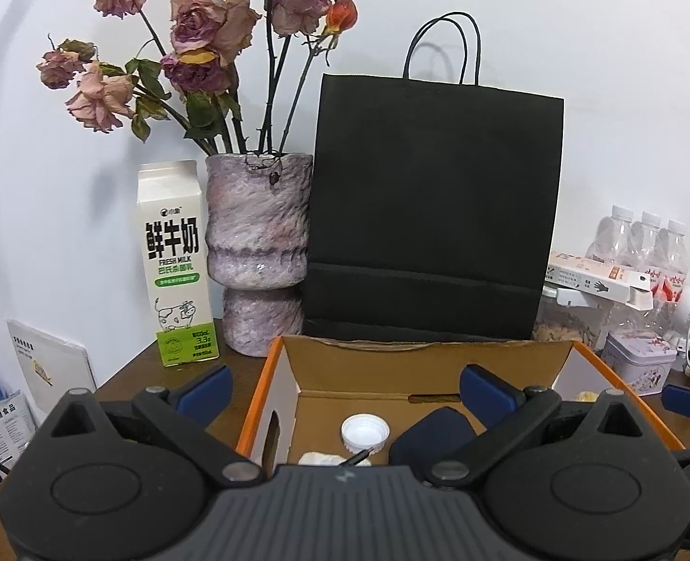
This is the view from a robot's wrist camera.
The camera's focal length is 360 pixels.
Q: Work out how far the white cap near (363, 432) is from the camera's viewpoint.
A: 0.284m
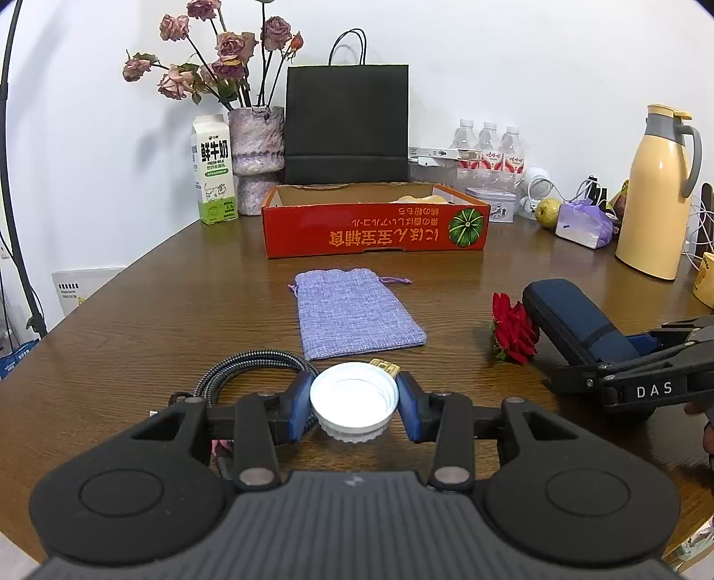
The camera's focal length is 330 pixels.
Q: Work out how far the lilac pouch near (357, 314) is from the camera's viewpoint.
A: 0.297m
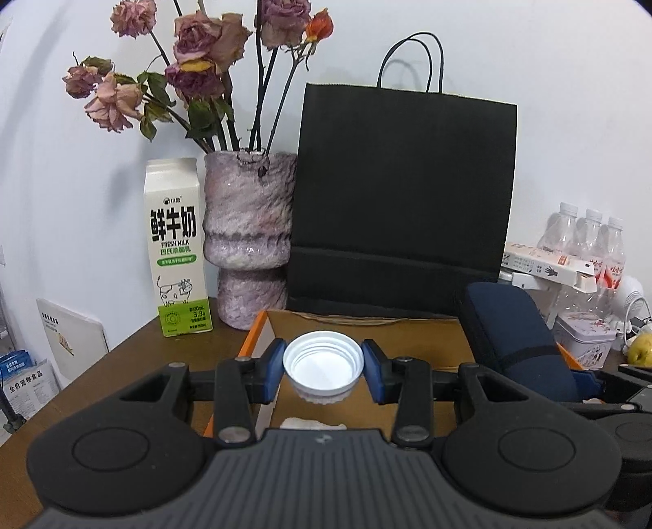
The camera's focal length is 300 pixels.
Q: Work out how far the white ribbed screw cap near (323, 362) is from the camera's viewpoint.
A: 0.130m
